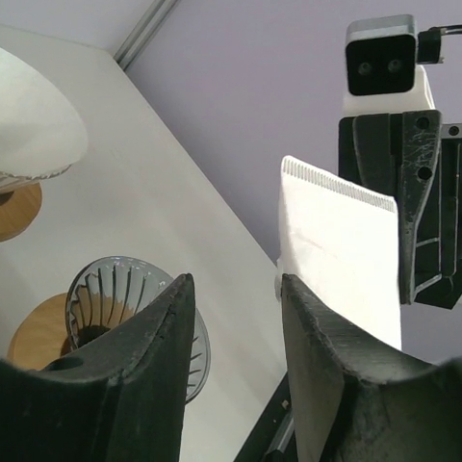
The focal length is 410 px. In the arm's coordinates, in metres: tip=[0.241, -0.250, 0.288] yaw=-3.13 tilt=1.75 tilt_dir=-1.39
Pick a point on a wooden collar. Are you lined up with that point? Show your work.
Wooden collar: pixel (39, 332)
Where the gripper would land if lowered vertically: below the image
Offset right in the image: about -0.021 m
Offset up in the image: about 0.074 m
Image right, in the arm's axes = (cos(yaw), sin(yaw)) = (cos(-3.13), sin(-3.13)) = (-1.000, -0.012)
Image up, in the arm's axes = (-sin(yaw), cos(yaw)) = (0.012, -1.000)
Move = offset right * image right + offset up * image up = -0.021 * (-1.000, -0.012) + 0.074 * (0.012, -1.000) = (0.022, -0.074) m
Target = tip + move = (0.241, -0.250) + (0.022, -0.074) = (0.263, -0.324) m
Length of the move = sqrt(0.022^2 + (-0.074)^2) = 0.077 m
Lined up (within 0.02 m)? 0.077 >= 0.02, so no
